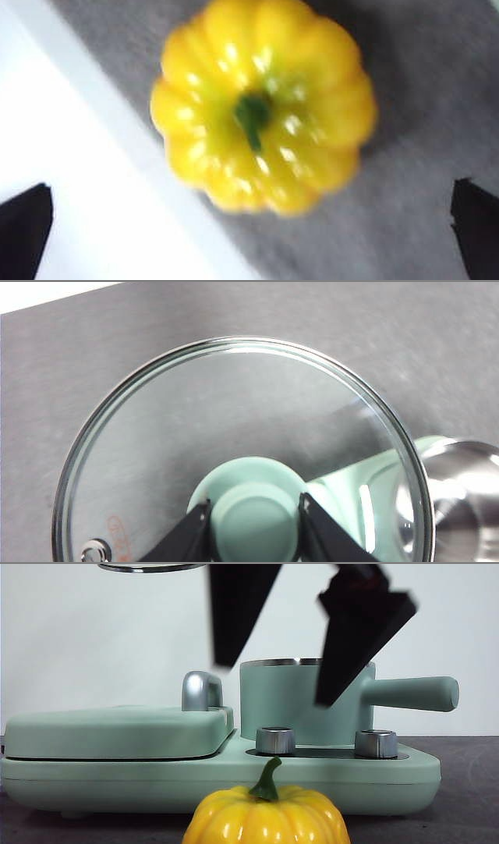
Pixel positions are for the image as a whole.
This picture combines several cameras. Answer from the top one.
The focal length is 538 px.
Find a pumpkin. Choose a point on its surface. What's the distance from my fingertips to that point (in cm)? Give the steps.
Where the fingertips would meet: pixel (255, 199), depth ~ 12.3 cm
Pumpkin: pixel (265, 101), depth ~ 17.7 cm
Forward = object depth - fingertip depth = 17.7 - 12.3 = 5.4 cm
Right of the fingertips ~ 0.4 cm
Down from the fingertips ~ -1.9 cm
Total distance = sqrt(forward**2 + right**2 + down**2) = sqrt(5.4**2 + 0.4**2 + (-1.9)**2) = 5.7 cm
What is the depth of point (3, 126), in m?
0.26
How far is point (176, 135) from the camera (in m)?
0.18
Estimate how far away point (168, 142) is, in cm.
18.8
